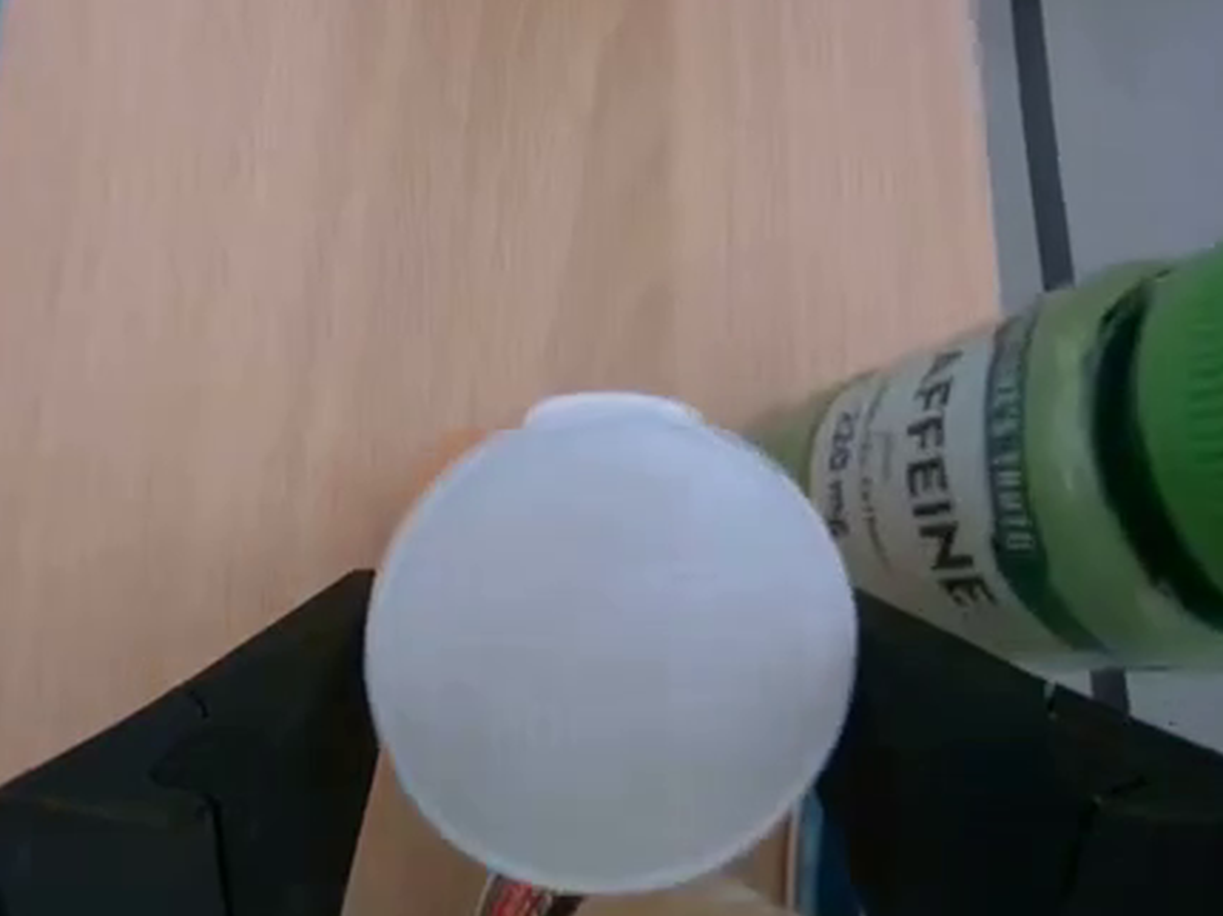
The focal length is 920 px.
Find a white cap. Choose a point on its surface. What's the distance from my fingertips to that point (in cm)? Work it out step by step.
Where the fingertips would meet: pixel (579, 603), depth ≈ 10.9 cm
White cap: pixel (610, 624), depth ≈ 8.1 cm
Ahead = object depth - fingertip depth = 8.1 - 10.9 = -2.8 cm
Right of the fingertips ≈ 0.0 cm
Down from the fingertips ≈ -0.3 cm
Straight-line distance = √(ahead² + right² + down²) = √((-2.8)² + 0.0² + (-0.3)²) = 2.8 cm
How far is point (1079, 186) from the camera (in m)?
1.507
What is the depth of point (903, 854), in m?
0.079
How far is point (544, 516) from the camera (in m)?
0.082
